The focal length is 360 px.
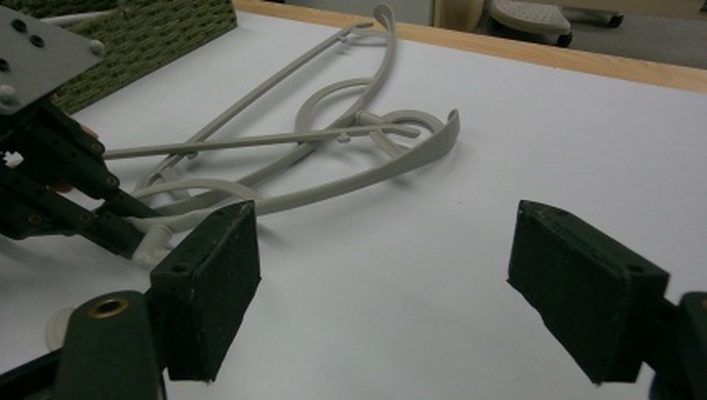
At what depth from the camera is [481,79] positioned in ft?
1.186

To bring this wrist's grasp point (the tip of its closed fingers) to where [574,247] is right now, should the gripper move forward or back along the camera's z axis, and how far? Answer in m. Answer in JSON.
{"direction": "back", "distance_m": 0.038}

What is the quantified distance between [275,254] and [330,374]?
85 millimetres

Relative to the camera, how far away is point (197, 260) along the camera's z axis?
0.223 ft

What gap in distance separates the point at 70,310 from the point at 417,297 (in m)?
0.209

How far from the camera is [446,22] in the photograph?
1.468 meters

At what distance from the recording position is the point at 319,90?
0.350 metres

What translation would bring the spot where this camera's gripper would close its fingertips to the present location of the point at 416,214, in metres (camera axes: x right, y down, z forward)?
(0.034, 0.004, 0.137)

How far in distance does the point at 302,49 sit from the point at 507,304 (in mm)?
375

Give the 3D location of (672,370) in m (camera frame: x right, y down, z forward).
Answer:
(0.055, 0.030, 0.062)

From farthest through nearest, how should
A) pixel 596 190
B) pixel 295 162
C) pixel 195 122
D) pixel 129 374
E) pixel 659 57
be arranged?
1. pixel 659 57
2. pixel 195 122
3. pixel 295 162
4. pixel 596 190
5. pixel 129 374

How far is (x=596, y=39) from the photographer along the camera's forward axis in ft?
5.354

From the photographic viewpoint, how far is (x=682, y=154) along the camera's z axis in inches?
10.49

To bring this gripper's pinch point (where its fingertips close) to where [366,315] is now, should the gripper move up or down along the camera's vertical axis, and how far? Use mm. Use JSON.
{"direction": "down", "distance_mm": 58}

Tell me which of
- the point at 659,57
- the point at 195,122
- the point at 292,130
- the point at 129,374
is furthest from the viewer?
the point at 659,57

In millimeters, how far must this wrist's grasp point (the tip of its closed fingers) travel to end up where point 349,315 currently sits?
108

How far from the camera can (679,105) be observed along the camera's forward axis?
0.306 m

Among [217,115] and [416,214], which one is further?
[217,115]

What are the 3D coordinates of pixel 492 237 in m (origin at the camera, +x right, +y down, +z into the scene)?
(0.089, 0.024, 0.230)

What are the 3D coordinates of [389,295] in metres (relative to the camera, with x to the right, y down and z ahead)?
(0.021, 0.056, 0.209)

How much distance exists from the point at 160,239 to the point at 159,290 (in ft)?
0.593

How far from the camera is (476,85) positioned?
0.353 m

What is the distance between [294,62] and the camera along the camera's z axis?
15.18 inches

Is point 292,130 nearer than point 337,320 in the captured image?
No

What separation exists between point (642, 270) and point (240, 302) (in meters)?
0.081

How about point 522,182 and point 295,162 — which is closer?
point 522,182
